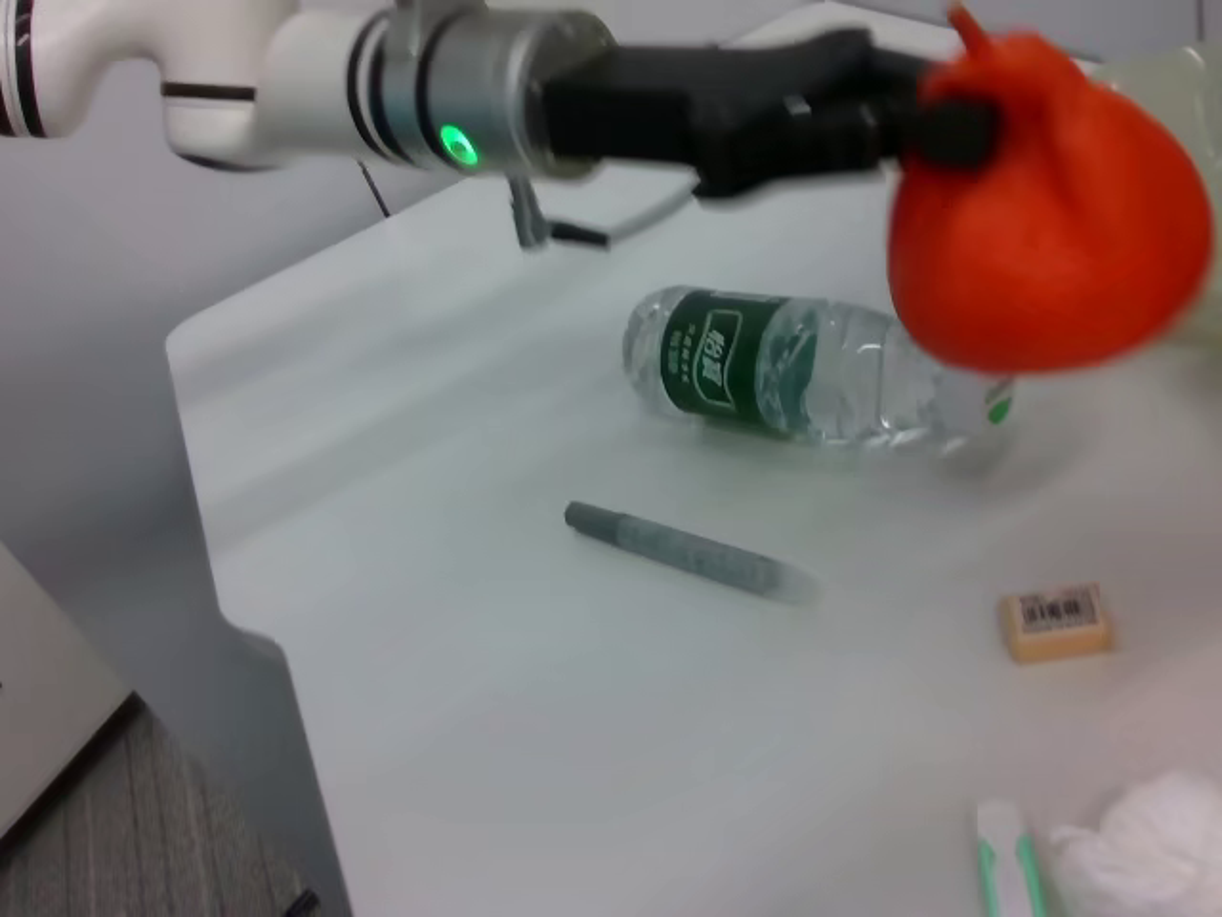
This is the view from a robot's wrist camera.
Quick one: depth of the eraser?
38.5 centimeters
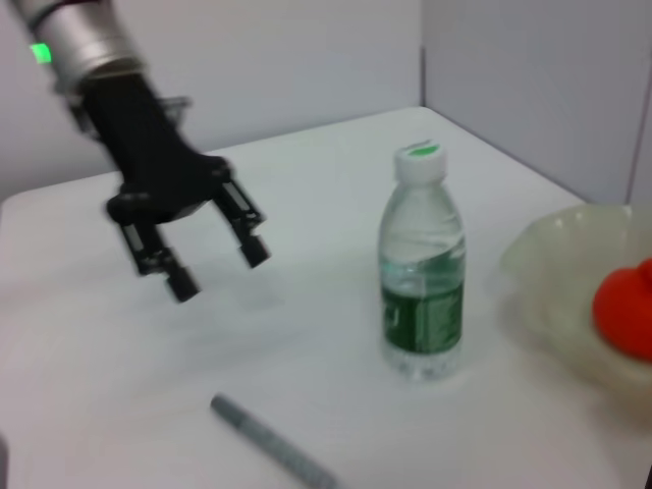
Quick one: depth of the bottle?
39.8 centimeters
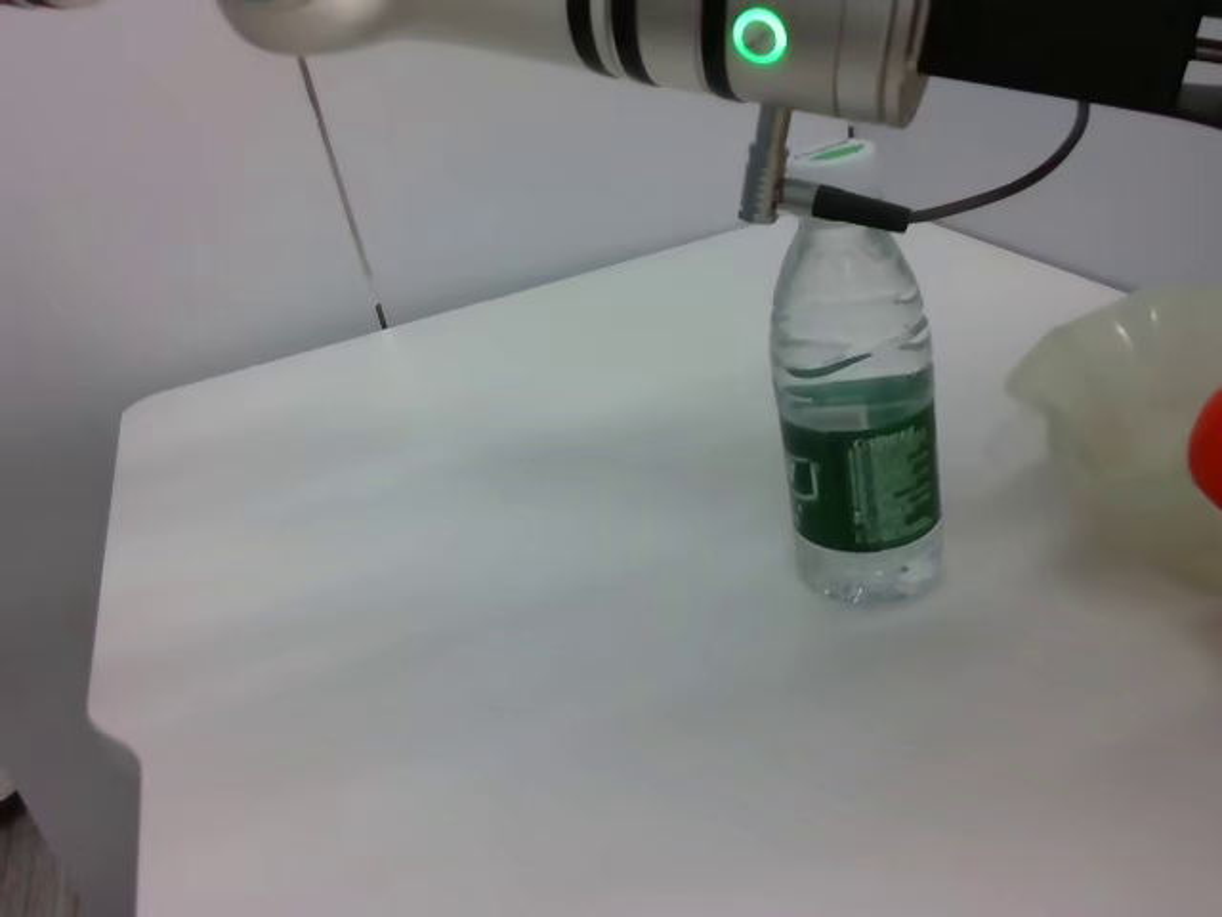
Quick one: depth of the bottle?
41.3 centimeters
